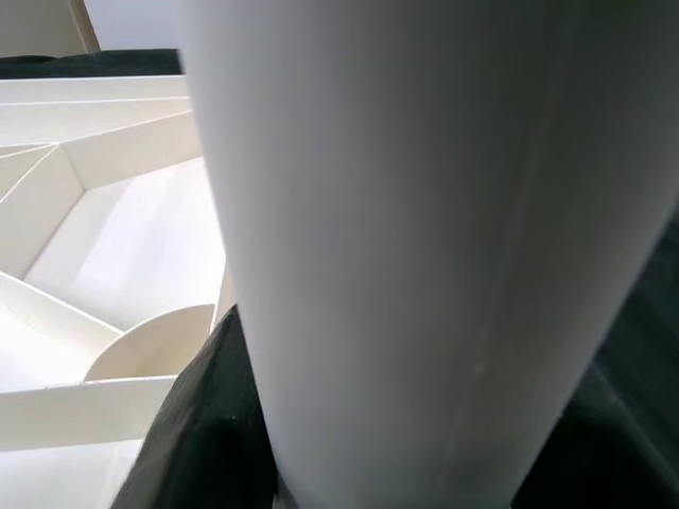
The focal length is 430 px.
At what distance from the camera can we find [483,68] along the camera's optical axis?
1.42 inches

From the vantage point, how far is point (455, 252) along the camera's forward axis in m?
0.04

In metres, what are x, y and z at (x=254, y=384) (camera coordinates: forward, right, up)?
(0.062, -0.013, -0.020)

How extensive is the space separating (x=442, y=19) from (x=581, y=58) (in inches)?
0.49

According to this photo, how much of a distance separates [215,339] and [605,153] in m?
0.06

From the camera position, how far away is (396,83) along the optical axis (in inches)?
1.47

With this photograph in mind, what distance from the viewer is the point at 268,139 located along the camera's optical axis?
0.143 ft

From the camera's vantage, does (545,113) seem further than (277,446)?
No

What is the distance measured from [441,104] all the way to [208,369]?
0.05 meters

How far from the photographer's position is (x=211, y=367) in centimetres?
6.4

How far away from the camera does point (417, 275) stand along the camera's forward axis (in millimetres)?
46

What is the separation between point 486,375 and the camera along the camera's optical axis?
0.179 feet

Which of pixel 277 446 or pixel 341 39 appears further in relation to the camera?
pixel 277 446

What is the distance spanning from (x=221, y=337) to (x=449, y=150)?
4.9 centimetres

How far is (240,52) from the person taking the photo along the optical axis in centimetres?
4.1

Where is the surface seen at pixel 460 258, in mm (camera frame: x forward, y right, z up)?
(45, 12, -1)

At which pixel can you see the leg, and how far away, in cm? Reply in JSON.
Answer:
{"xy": [424, 243], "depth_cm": 4.4}
